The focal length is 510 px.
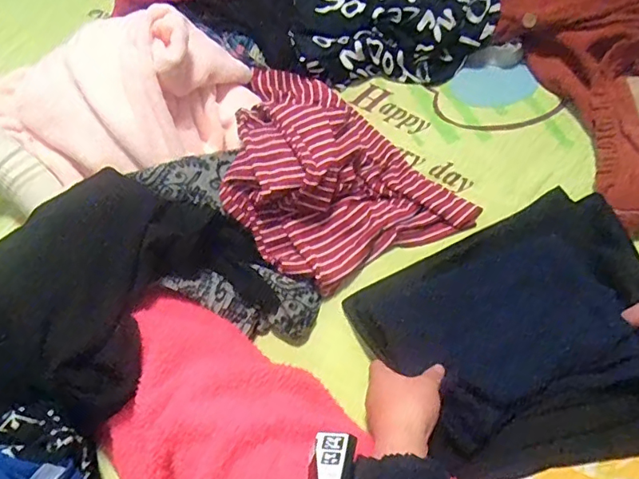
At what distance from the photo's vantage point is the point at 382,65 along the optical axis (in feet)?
2.41

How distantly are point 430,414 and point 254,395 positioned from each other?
15.1 cm

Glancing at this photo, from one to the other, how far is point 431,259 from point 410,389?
0.18 m

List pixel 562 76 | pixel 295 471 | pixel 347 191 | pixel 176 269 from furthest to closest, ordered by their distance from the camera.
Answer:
pixel 562 76 > pixel 347 191 > pixel 176 269 > pixel 295 471

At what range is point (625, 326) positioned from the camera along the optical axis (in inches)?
19.68

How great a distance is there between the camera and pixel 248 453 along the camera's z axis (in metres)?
0.40

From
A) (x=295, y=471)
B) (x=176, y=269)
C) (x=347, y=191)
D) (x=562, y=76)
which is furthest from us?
(x=562, y=76)

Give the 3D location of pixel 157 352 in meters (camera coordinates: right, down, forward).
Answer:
(-0.149, 0.104, 0.472)

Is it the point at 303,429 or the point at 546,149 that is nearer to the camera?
the point at 303,429

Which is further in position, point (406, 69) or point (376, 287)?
point (406, 69)

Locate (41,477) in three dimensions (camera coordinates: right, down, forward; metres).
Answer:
(-0.237, 0.203, 0.439)

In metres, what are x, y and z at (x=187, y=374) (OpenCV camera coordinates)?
(-0.115, 0.117, 0.448)

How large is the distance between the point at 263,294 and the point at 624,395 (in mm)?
370

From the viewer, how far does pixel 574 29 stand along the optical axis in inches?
26.69

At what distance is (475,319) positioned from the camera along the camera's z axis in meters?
0.54

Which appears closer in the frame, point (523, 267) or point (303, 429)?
point (303, 429)

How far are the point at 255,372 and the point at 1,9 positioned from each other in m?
0.83

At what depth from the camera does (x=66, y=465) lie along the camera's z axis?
453mm

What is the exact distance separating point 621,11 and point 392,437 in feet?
1.96

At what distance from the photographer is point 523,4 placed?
2.327 ft

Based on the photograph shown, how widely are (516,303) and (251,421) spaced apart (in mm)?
308

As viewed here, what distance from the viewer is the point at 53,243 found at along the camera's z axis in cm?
53.2

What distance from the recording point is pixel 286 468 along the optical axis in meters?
0.40
